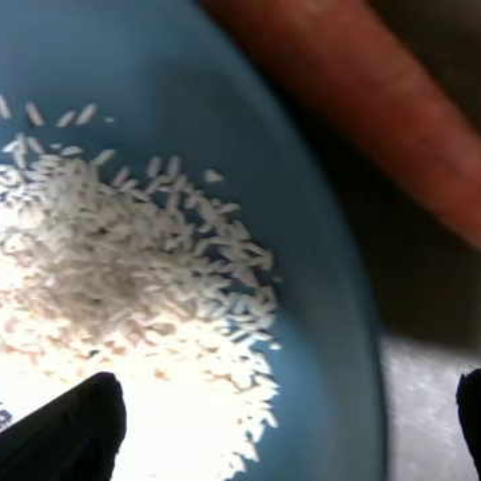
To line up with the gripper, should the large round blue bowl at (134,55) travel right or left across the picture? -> Right
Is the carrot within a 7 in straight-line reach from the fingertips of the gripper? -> Yes
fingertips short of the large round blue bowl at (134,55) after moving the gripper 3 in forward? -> No
